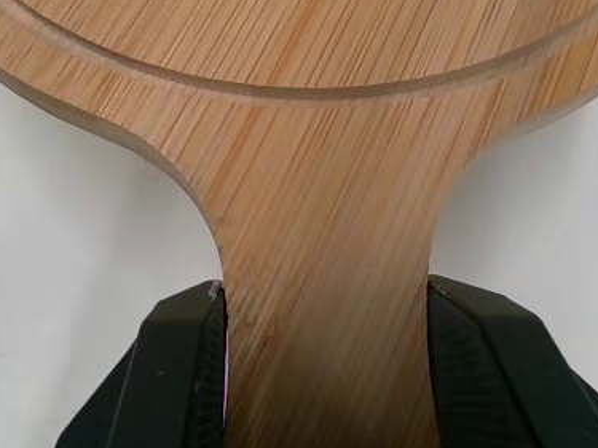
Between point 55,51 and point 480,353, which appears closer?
point 480,353

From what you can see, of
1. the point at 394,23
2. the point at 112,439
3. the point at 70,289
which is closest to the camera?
the point at 112,439

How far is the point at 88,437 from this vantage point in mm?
64

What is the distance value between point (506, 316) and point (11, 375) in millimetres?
132

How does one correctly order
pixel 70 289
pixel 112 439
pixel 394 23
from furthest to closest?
pixel 70 289 → pixel 394 23 → pixel 112 439

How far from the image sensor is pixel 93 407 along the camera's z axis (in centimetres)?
6.8

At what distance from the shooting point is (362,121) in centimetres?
10.3

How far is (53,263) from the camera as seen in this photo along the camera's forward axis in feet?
0.564

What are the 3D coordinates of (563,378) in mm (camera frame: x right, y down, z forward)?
(29, 17, 68)

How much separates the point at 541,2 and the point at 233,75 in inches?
2.22

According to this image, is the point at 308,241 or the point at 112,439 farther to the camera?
the point at 308,241

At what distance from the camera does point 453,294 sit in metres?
0.089

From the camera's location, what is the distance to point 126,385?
6.8 cm

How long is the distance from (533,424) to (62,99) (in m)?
0.088

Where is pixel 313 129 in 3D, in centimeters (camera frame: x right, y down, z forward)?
(0.2, -1.5, 10.3)

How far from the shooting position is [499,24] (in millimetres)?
111

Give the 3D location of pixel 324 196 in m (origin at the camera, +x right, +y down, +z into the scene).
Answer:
(0.004, -0.004, 0.099)

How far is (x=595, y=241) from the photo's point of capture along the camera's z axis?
19.0cm

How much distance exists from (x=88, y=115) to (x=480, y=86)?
67 millimetres

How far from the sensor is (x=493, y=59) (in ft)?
0.354

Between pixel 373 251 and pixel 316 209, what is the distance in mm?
11

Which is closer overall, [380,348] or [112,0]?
[380,348]
